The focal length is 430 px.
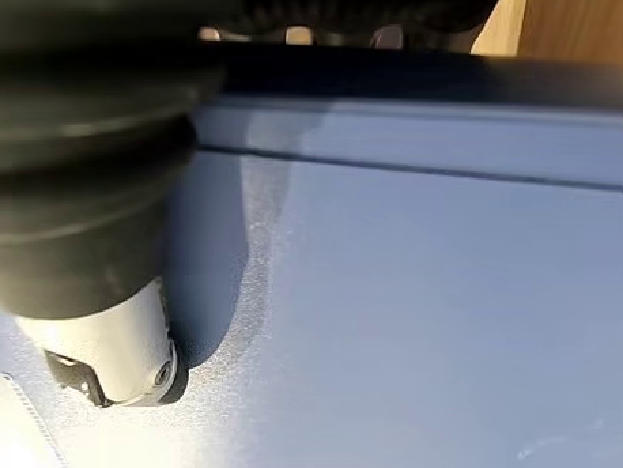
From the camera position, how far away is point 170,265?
0.09m

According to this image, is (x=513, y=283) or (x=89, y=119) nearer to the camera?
(x=89, y=119)

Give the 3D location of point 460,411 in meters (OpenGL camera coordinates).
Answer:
(0.035, -0.042, -0.106)

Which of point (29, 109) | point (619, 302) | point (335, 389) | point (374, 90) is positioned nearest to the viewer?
point (29, 109)

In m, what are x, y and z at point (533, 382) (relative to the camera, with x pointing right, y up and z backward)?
(0.047, -0.032, -0.097)

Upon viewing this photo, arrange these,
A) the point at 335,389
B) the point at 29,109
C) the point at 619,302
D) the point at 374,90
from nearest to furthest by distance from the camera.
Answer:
the point at 29,109 → the point at 374,90 → the point at 619,302 → the point at 335,389

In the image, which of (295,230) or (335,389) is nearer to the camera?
(295,230)

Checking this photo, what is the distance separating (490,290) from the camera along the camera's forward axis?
0.09 m

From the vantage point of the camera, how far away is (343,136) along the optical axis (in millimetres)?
67

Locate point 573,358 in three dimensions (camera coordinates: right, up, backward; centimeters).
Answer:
(5.2, -2.5, -9.2)

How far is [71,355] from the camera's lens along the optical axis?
7.9cm

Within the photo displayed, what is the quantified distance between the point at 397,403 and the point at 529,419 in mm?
29

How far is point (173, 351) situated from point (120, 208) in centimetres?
5.6

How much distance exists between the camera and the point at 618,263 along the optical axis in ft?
0.27

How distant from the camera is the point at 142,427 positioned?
123 mm

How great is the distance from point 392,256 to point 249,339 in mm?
40

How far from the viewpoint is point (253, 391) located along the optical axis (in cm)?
11.0

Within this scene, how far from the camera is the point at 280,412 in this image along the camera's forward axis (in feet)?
0.38

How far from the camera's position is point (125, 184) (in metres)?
0.06

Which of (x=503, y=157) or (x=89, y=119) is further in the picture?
(x=503, y=157)

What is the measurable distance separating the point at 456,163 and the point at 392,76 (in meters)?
0.02

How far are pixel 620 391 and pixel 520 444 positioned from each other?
2.7 centimetres
